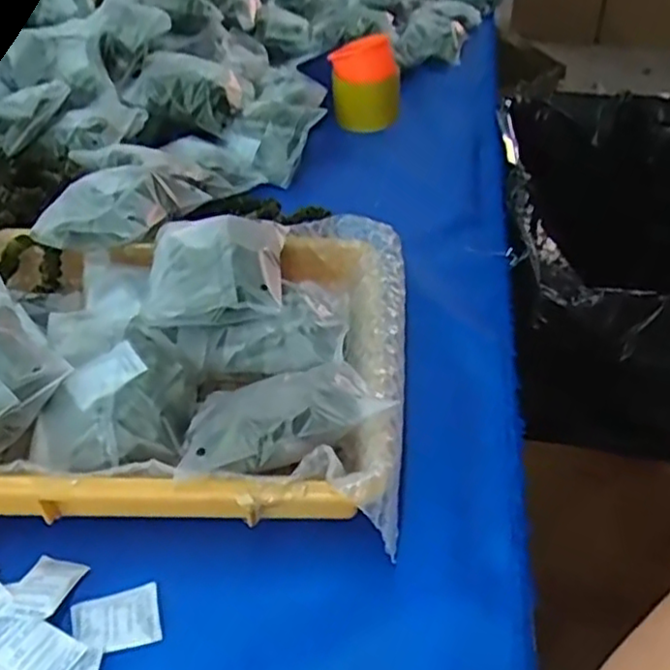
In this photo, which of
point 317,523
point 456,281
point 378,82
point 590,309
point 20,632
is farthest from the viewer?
point 378,82

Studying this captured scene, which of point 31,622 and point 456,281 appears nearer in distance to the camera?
point 31,622

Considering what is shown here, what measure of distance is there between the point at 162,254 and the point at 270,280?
81mm

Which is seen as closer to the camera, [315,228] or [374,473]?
[374,473]

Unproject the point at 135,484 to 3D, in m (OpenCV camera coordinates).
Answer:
(-0.111, 0.083, 0.382)

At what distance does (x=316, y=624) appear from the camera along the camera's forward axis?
0.37 meters

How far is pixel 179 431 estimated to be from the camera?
423 millimetres

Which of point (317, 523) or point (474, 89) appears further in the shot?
point (474, 89)

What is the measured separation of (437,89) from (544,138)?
0.494 feet

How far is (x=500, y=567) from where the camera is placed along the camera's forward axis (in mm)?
388

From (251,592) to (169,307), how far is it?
0.627ft

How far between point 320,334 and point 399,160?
39.5 centimetres

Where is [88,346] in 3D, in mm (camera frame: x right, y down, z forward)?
(-167, 8, 466)

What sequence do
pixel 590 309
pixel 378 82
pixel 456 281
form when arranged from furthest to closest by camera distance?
pixel 378 82
pixel 456 281
pixel 590 309

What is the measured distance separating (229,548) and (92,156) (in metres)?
0.41

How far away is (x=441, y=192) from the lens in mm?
722

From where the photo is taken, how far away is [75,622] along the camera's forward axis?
1.224 ft

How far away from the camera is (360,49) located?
0.83 m

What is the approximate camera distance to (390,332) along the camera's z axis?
0.47 m

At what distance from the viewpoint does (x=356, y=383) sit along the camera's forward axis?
41.6 centimetres

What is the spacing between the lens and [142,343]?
17.56 inches

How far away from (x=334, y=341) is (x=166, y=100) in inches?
16.30

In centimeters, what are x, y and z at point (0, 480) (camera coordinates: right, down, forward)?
(-18.8, 8.2, 38.8)
